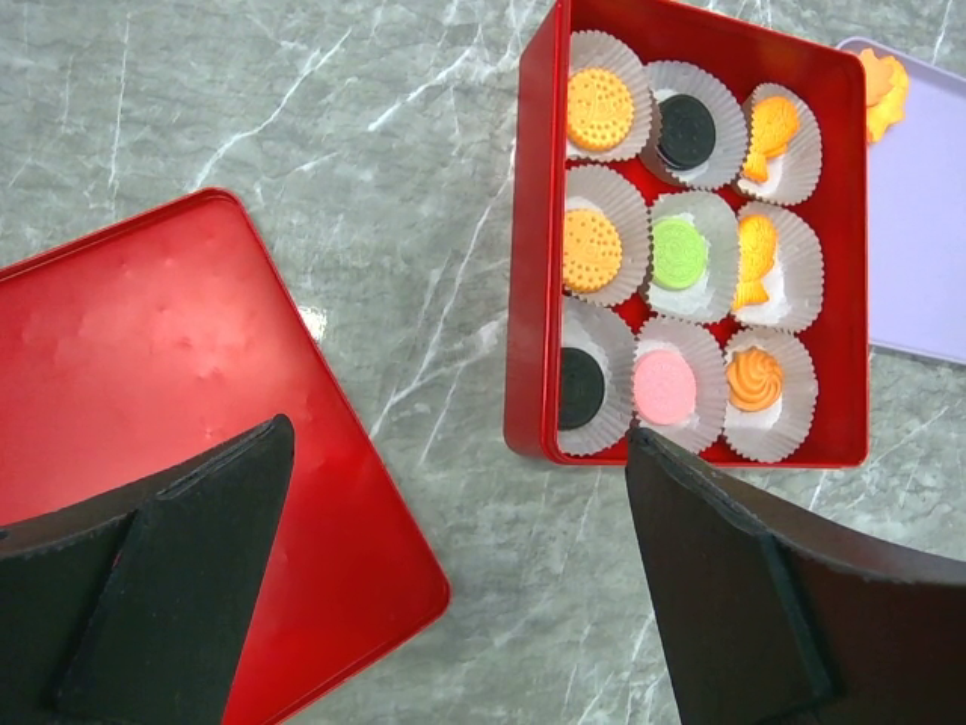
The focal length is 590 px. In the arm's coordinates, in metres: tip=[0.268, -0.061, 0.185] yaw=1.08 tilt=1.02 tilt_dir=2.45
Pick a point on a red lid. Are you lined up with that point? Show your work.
Red lid: at (156, 339)
Where the gripper would land if it went straight down: (368, 433)
Gap right in the image ≈ -0.105 m
Gap up in the image ≈ 0.044 m
Image right, in the arm's axes = (cos(yaw), sin(yaw)) = (cos(1.08), sin(1.08)) = (0.471, 0.882)
Image up, in the arm's axes = (-sin(yaw), cos(yaw)) = (-0.882, 0.471)
Move = gap right × image right + gap up × image up = -0.105 × (0.471, 0.882) + 0.044 × (-0.882, 0.471) = (-0.088, -0.072) m
Target = tip + move = (0.268, -0.061) + (-0.088, -0.072) = (0.180, -0.133) m
Length of the move = √((-0.088)² + (-0.072)²) = 0.114 m
Lined up (within 0.02 m)? 0.114 ≥ 0.02, so no
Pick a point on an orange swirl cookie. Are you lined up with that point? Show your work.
Orange swirl cookie: at (756, 376)
Where the gripper would land if it went straight down: (368, 433)
Gap right in the image ≈ 0.239 m
Gap up in the image ≈ 0.038 m
Image right, in the arm's axes = (cos(yaw), sin(yaw)) = (cos(1.08), sin(1.08)) = (0.471, 0.882)
Image up, in the arm's axes = (-sin(yaw), cos(yaw)) = (-0.882, 0.471)
Move = gap right × image right + gap up × image up = 0.239 × (0.471, 0.882) + 0.038 × (-0.882, 0.471) = (0.079, 0.229) m
Target = tip + move = (0.268, -0.061) + (0.079, 0.229) = (0.347, 0.168) m
Length of the move = √(0.079² + 0.229²) = 0.242 m
Lined up (within 0.02 m)? 0.242 ≥ 0.02, so no
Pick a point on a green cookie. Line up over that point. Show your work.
Green cookie: at (679, 242)
Where the gripper would land if it went straight down: (368, 433)
Gap right in the image ≈ 0.183 m
Gap up in the image ≈ 0.120 m
Image right, in the arm's axes = (cos(yaw), sin(yaw)) = (cos(1.08), sin(1.08)) = (0.471, 0.882)
Image up, in the arm's axes = (-sin(yaw), cos(yaw)) = (-0.882, 0.471)
Move = gap right × image right + gap up × image up = 0.183 × (0.471, 0.882) + 0.120 × (-0.882, 0.471) = (-0.020, 0.218) m
Target = tip + move = (0.268, -0.061) + (-0.020, 0.218) = (0.248, 0.157) m
Length of the move = √((-0.020)² + 0.218²) = 0.219 m
Already lined up (within 0.02 m)? 0.219 ≥ 0.02, so no
